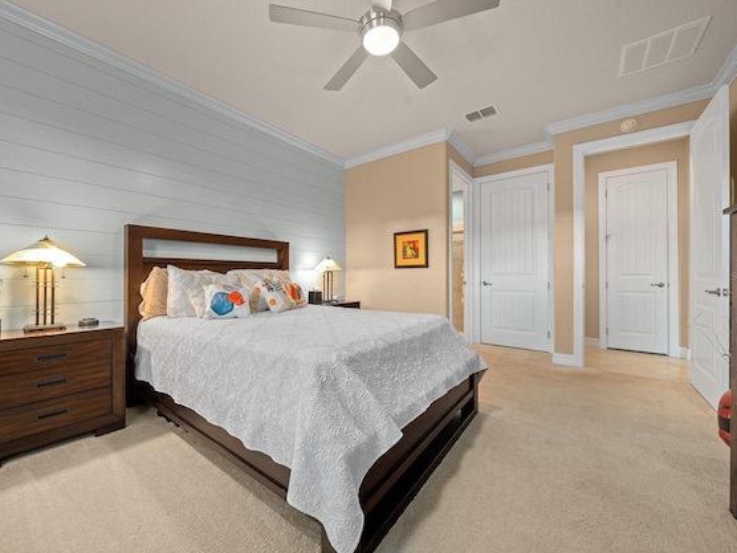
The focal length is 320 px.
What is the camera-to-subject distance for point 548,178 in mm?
4468

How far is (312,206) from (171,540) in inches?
145

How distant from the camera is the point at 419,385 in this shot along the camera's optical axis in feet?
5.72

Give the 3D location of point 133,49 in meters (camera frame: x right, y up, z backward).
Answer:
(-1.86, 1.79, -2.44)

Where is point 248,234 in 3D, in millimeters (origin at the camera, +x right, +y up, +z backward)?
(-1352, 476, -3528)

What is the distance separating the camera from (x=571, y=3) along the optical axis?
7.09 feet

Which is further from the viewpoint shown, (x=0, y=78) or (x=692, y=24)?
(x=692, y=24)

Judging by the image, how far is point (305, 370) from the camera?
1.27 m

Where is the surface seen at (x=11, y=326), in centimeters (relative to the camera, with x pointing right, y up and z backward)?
(-237, -33, -201)

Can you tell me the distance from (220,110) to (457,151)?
2992 millimetres

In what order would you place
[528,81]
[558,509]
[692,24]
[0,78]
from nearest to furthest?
[558,509]
[0,78]
[692,24]
[528,81]

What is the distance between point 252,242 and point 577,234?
12.0ft

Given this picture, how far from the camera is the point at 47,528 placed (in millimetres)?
1283

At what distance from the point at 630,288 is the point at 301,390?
16.4 feet

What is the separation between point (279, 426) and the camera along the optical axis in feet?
4.32

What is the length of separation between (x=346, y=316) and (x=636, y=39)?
3030mm

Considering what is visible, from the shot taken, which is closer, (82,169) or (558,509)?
(558,509)

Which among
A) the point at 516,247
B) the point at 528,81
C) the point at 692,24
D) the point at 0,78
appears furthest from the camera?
the point at 516,247

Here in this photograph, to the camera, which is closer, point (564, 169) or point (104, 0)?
point (104, 0)

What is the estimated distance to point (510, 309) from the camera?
4772 mm

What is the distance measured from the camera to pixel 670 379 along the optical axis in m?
3.33

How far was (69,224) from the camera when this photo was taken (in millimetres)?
2258

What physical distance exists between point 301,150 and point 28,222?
112 inches
